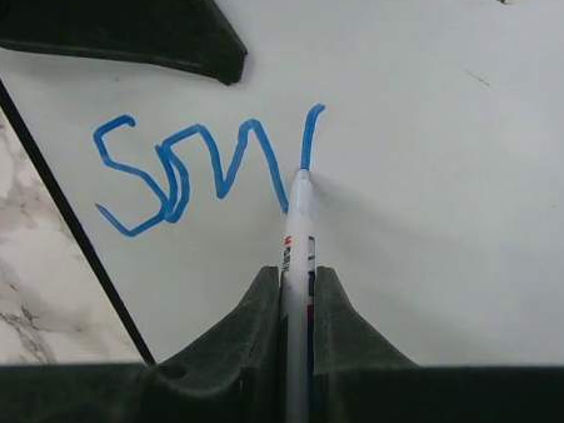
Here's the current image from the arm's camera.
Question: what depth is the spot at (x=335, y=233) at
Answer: Looks like 19.5 cm.

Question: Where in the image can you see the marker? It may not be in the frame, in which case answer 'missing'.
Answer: (x=297, y=225)

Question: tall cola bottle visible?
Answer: no

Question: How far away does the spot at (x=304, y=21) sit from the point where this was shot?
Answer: Depth: 15.7 cm.

